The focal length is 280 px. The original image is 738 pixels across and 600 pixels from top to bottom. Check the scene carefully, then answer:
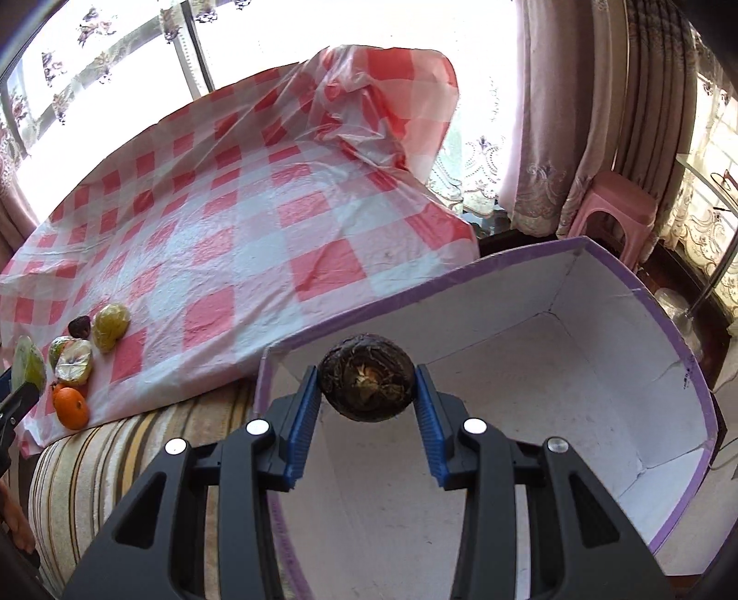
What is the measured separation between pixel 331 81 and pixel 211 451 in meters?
0.44

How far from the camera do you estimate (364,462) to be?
9.03 inches

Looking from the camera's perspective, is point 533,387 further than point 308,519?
Yes

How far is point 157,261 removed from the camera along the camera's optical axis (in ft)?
0.99

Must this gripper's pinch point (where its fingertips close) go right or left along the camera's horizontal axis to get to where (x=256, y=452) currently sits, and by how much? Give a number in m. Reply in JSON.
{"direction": "left", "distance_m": 0.032}

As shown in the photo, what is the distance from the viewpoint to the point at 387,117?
0.951 ft

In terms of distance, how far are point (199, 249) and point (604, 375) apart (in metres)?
0.49

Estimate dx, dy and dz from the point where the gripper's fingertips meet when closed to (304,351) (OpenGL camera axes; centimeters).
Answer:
(-4.6, 0.3, -6.8)

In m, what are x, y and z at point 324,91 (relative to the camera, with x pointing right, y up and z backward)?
(-0.065, 0.320, -0.338)

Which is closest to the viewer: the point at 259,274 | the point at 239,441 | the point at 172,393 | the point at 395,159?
the point at 239,441

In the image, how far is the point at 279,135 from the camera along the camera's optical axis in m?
0.48

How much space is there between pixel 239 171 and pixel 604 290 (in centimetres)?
56.3

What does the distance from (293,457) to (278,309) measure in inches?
6.19

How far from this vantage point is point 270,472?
0.201ft

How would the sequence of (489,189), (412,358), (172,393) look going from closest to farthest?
(172,393) < (412,358) < (489,189)

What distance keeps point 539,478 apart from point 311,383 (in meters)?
0.09

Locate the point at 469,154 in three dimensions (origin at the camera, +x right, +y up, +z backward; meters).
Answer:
(0.378, 0.558, -0.908)

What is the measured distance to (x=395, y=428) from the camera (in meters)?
0.25

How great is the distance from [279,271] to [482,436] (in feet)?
0.70

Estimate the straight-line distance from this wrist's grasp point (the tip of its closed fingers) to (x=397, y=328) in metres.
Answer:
0.10

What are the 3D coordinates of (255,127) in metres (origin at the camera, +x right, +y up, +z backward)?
(-0.239, 0.375, -0.485)

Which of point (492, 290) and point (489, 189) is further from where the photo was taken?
point (489, 189)

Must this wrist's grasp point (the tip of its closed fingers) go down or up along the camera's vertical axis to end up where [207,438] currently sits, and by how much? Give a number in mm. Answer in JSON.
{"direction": "down", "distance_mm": 58}

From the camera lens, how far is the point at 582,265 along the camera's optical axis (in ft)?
0.73

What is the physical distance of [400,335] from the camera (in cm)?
22.9

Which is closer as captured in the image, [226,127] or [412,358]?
[412,358]

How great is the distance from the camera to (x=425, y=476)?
0.21 meters
